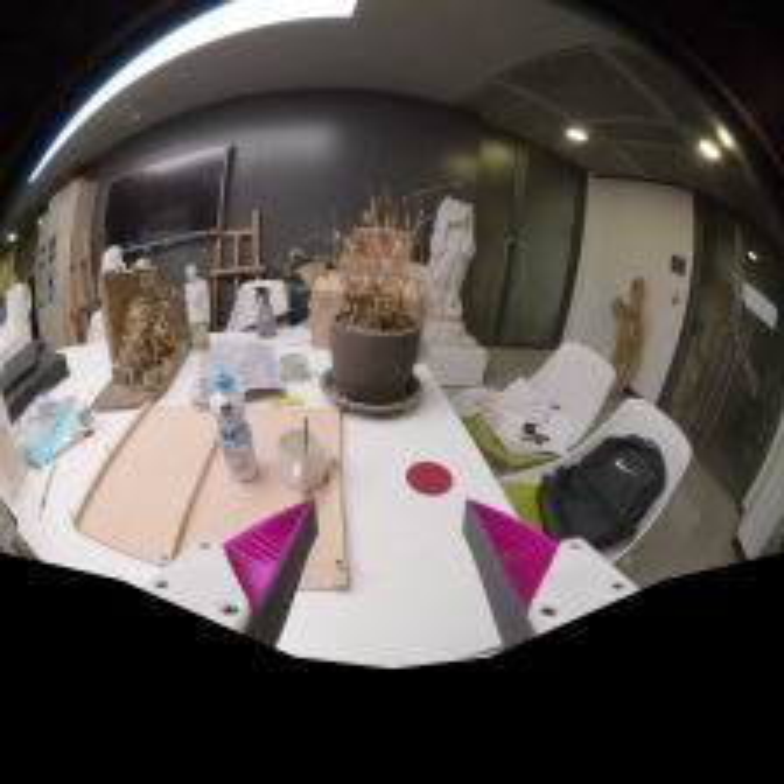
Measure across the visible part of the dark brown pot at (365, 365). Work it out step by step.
True size ≈ 18.3 cm
Edges: (334, 359), (411, 366)
Apparent size = √((411 − 334)² + (366 − 359)²) = 77 px
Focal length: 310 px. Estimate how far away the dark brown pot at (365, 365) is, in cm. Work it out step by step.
Distance from the camera = focal length × true size / apparent size = 310 × 18.3 / 77 = 73.7 cm
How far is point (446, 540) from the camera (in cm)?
44.7
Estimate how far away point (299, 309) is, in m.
2.051
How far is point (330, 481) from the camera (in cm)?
52.1
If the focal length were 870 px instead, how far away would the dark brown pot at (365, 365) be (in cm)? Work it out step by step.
Distance from the camera = focal length × true size / apparent size = 870 × 18.3 / 77 = 206.8 cm
